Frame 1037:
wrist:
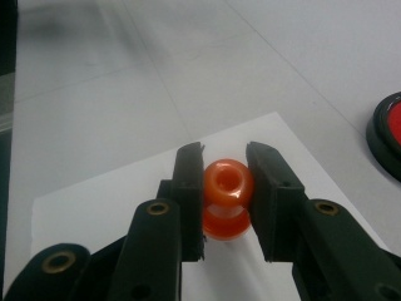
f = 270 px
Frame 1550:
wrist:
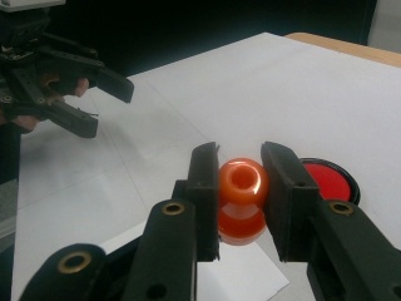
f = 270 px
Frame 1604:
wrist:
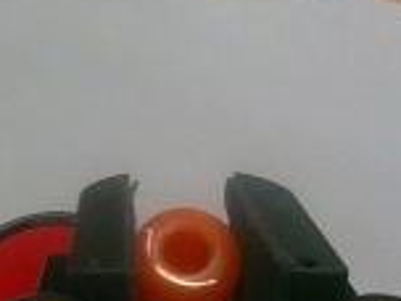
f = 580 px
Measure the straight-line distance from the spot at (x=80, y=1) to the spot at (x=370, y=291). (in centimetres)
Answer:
I get 27.5 cm.
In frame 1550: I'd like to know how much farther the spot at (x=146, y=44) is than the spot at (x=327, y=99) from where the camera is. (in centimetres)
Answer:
The gap is 21.0 cm.
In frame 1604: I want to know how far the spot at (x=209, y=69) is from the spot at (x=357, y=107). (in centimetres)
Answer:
7.8 cm
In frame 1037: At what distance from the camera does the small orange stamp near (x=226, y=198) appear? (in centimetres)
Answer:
Maybe 7.9 cm.
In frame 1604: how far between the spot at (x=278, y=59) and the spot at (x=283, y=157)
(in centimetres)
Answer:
Estimated: 8.1 cm.
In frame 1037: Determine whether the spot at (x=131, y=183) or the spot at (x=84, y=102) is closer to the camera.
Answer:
It's the spot at (x=131, y=183).
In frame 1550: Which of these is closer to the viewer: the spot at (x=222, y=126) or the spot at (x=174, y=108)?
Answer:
Closer: the spot at (x=222, y=126)
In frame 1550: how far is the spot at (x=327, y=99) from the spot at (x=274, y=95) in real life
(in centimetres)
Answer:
6.8 cm
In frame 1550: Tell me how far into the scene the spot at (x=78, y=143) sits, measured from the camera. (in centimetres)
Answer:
I'd say 34.7 cm.
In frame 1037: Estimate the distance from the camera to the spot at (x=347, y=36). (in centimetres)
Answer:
21.6 cm.
